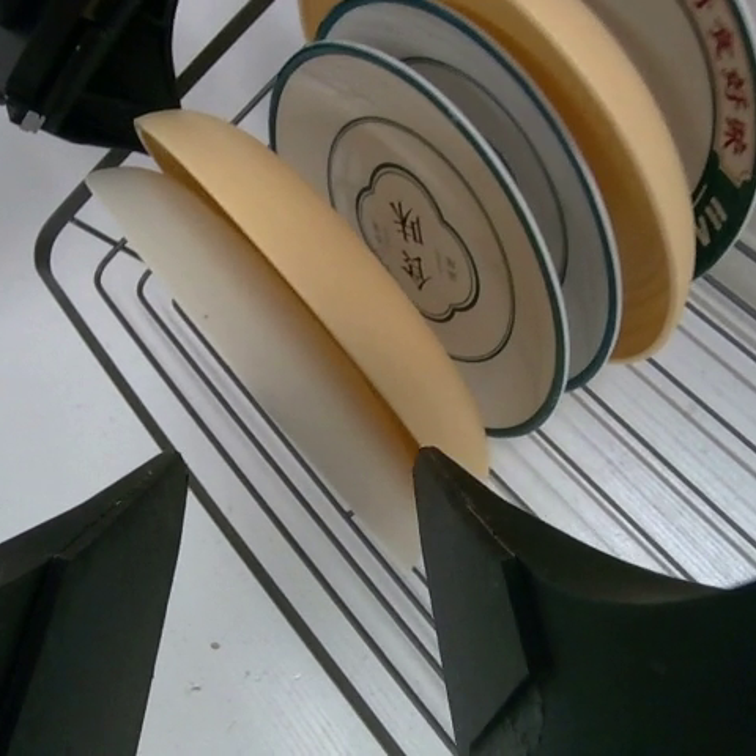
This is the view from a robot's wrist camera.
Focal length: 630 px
State whether the yellow plate at (558, 40) appears left or right of the gripper.
right
Looking down the gripper's axis, how far ahead of the tips is the yellow plate at (558, 40)? I need it in inches. Number only.
3.7
